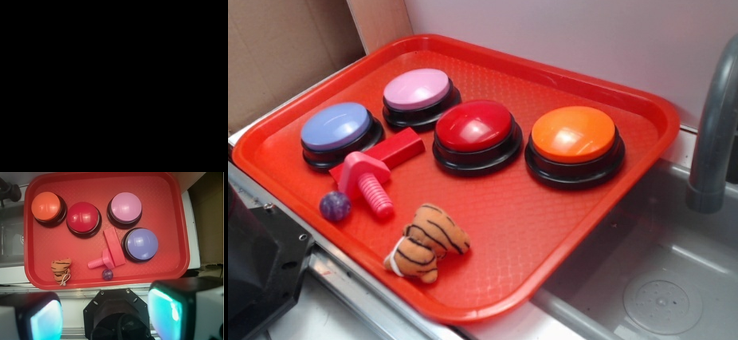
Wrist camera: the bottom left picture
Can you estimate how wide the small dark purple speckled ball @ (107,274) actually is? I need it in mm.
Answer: About 24mm across.
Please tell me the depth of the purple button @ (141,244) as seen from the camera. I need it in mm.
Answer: Close to 254mm.
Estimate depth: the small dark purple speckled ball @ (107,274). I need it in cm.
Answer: Approximately 26.3cm.
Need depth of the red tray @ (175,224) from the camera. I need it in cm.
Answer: Depth: 29.5cm.
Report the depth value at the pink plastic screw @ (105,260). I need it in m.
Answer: Roughly 0.244m from the viewpoint.
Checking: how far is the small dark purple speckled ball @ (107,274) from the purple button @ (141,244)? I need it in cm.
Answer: About 10.1cm apart.
